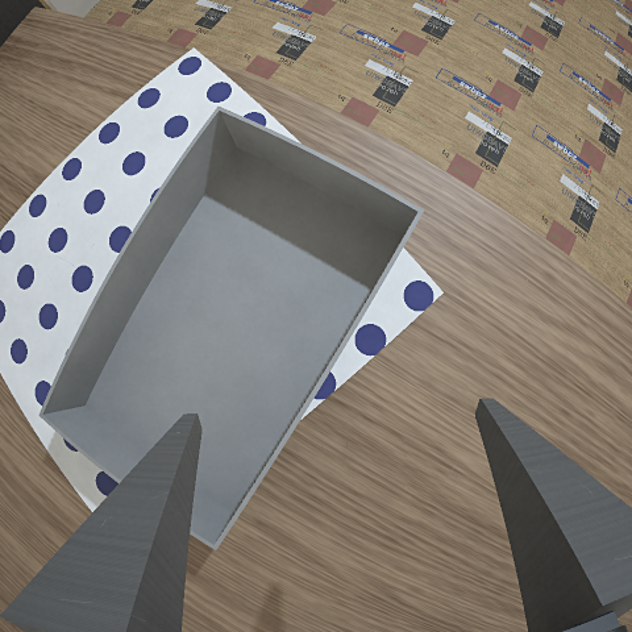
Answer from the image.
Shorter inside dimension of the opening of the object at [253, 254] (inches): 6
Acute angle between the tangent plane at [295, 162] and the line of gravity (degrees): 0
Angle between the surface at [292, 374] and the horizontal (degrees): 0
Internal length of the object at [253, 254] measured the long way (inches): 10
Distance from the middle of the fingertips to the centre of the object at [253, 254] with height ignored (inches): 4
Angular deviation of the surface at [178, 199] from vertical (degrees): 0
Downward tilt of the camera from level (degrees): 85
